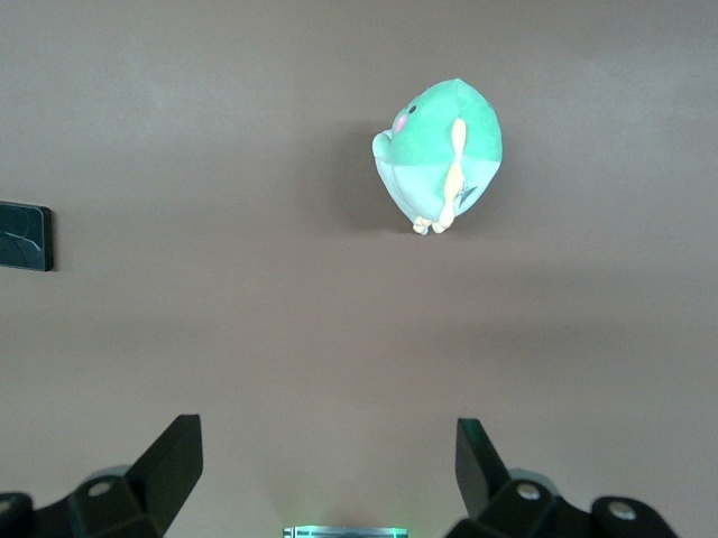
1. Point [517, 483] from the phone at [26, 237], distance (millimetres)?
Best guess: 652mm.
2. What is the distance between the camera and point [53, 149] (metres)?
About 0.543m.
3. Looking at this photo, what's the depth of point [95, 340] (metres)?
Depth: 0.600m.
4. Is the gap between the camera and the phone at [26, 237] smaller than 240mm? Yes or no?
no
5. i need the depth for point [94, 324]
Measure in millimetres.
Somewhere near 595mm.
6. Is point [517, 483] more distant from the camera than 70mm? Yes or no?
yes
